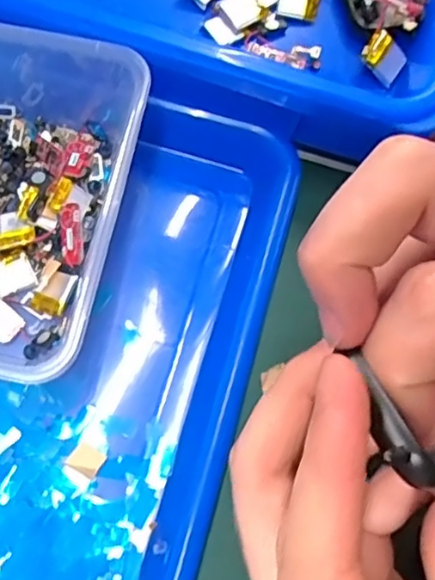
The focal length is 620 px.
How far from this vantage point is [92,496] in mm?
283

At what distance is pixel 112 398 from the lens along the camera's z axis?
298 mm

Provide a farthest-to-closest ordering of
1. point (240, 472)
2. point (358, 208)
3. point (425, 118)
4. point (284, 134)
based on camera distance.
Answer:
point (284, 134) > point (425, 118) > point (240, 472) > point (358, 208)

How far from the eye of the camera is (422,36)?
320 millimetres

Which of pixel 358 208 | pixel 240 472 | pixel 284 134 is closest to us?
pixel 358 208

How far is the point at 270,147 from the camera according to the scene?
12.76 inches

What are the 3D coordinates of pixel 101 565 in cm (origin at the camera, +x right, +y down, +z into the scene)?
(-5.1, 11.8, 27.4)

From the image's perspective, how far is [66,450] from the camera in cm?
28.7

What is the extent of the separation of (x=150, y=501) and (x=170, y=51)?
207 millimetres

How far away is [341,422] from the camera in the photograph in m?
0.14

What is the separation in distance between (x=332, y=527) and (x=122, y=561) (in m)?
0.16

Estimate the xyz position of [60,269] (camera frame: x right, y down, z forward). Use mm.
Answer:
(-78, -10, 301)

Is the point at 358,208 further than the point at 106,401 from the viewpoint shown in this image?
No

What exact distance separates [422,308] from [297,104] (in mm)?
177

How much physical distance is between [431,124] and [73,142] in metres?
0.18

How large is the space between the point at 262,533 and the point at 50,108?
9.88 inches

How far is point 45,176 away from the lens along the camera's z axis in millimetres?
305

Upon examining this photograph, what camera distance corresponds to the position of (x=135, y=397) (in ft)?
0.98

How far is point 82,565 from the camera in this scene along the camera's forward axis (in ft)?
0.89

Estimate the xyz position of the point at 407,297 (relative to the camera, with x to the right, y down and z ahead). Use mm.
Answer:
(42, 1, 147)

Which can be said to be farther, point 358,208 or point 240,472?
point 240,472
